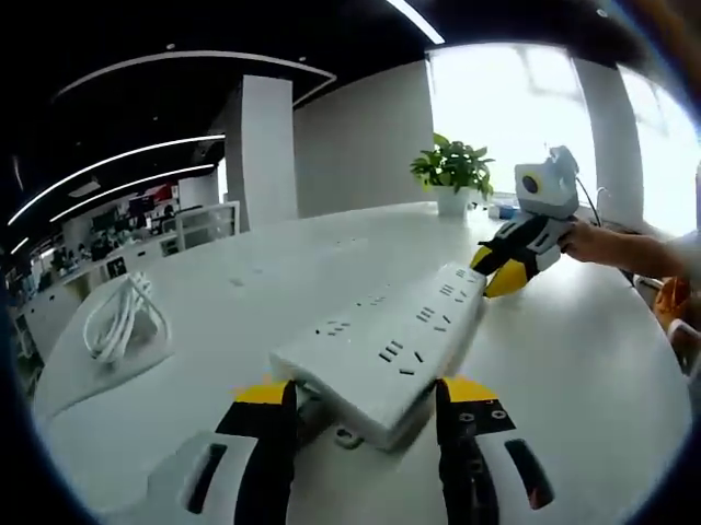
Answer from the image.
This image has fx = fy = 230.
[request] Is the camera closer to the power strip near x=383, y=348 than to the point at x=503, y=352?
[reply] yep
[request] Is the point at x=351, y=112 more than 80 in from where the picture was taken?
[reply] yep
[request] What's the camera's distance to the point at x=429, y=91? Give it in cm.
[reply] about 184.4 cm
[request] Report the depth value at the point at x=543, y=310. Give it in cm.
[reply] about 18.7 cm
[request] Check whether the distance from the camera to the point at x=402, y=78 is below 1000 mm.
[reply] nope
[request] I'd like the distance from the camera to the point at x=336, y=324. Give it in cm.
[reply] about 13.8 cm
